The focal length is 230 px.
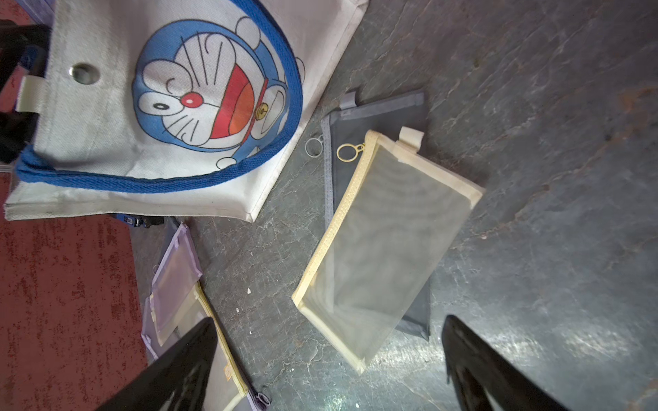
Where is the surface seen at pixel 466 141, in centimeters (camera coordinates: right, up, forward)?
(12.9, 5.1, 21.1)

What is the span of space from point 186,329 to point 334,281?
16.30 inches

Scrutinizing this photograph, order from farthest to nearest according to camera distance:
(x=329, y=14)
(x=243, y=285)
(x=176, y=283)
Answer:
(x=176, y=283) > (x=243, y=285) > (x=329, y=14)

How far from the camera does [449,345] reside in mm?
92

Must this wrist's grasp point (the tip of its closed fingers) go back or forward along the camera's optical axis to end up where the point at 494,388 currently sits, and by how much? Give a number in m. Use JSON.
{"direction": "back", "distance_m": 0.027}

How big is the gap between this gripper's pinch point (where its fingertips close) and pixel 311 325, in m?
0.244

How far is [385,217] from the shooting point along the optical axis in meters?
0.253

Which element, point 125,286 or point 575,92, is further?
point 125,286

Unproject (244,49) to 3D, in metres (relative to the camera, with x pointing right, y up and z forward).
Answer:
(-0.069, 0.122, 0.199)

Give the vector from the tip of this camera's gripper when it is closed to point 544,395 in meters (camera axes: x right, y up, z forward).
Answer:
(0.056, 0.004, -0.036)

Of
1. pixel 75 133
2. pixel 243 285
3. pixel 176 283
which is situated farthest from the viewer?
pixel 176 283

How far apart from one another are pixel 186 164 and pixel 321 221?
16.8 centimetres

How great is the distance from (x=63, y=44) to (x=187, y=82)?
67 millimetres

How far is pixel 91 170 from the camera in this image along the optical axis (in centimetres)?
18.0

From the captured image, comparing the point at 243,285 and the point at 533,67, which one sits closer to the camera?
the point at 533,67

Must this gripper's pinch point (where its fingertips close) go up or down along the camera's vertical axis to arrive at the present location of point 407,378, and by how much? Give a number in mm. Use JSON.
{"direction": "down", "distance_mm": 121}

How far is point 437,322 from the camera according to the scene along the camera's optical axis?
22.4 cm

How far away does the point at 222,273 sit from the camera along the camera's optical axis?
43.1 cm

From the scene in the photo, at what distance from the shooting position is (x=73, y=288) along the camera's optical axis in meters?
0.623

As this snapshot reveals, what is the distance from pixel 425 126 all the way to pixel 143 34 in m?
0.234

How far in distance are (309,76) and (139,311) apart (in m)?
0.837

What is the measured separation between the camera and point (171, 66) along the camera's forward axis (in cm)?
16.9

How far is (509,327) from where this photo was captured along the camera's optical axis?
19.3 centimetres

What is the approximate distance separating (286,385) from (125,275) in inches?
26.64

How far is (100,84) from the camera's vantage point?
0.459 ft

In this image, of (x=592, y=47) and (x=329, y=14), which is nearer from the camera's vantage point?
(x=592, y=47)

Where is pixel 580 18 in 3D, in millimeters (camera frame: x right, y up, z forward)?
(188, 125, 169)
